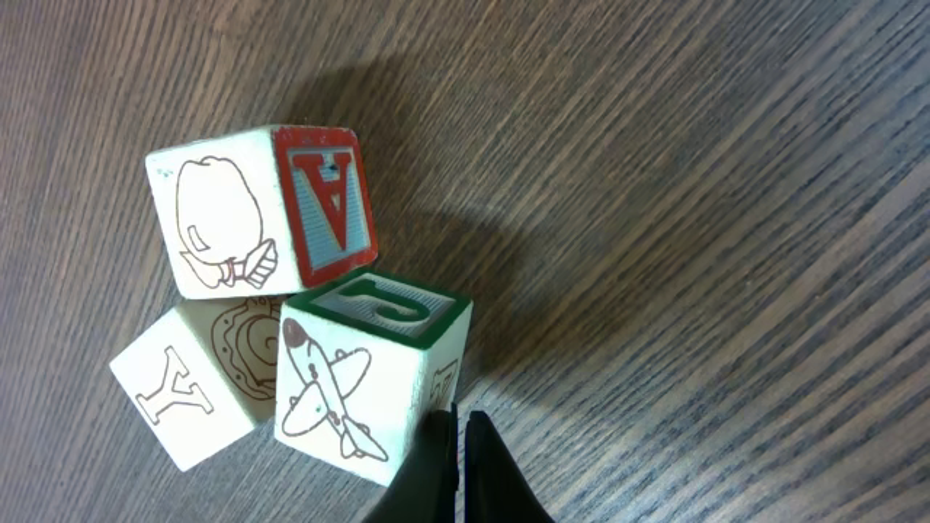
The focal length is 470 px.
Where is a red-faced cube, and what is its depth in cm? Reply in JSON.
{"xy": [259, 191], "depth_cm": 8.1}
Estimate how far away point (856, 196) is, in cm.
8.0
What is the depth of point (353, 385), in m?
0.087
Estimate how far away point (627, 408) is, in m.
0.101
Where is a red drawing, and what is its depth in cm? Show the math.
Position in the image: (230, 254)
Endpoints: (217, 158), (232, 285)
Apparent size = sqrt((232 - 217)^2 + (285 - 158)^2) = 128 px
True size ≈ 2.3 cm
Depth = focal length * true size / apparent size = 470 * 2.3 / 128 = 8.4 cm
